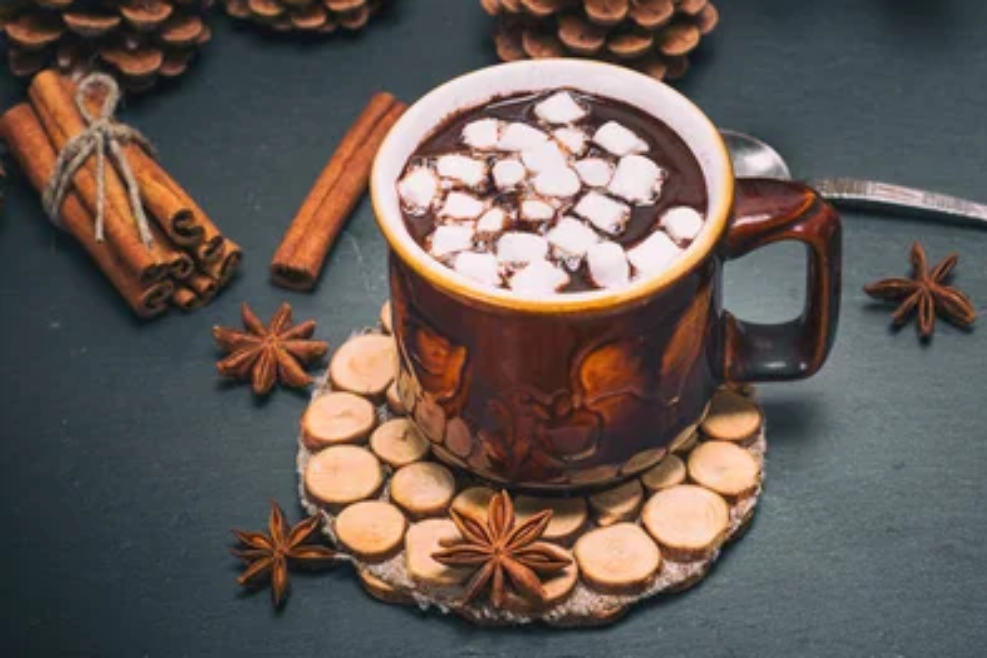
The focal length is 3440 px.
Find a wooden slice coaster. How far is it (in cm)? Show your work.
Location: (593, 526)
Edge pixels: (297, 465), (744, 526)
Span in pixels = sqrt((744 - 297)^2 + (526 - 465)^2) = 451 px
True span ≈ 11.4 cm
Distance from the camera = focal length * true span / span in pixels = 3440 * 11.4 / 451 = 87.0 cm
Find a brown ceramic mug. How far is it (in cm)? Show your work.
Location: (593, 342)
Edge pixels: (403, 357), (840, 247)
Span in pixels = sqrt((840 - 403)^2 + (357 - 247)^2) = 451 px
True span ≈ 11.3 cm
Distance from the camera = focal length * true span / span in pixels = 3440 * 11.3 / 451 = 86.2 cm
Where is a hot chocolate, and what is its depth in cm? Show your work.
Location: (553, 194)
Edge pixels: (398, 192), (706, 197)
Span in pixels = sqrt((706 - 398)^2 + (197 - 192)^2) = 308 px
True span ≈ 7.9 cm
Distance from the camera = focal length * true span / span in pixels = 3440 * 7.9 / 308 = 88.2 cm
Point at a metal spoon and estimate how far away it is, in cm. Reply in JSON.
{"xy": [922, 202], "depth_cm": 96.8}
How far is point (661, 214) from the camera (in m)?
0.876
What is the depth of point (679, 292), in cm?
85.2
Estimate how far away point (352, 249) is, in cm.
96.3
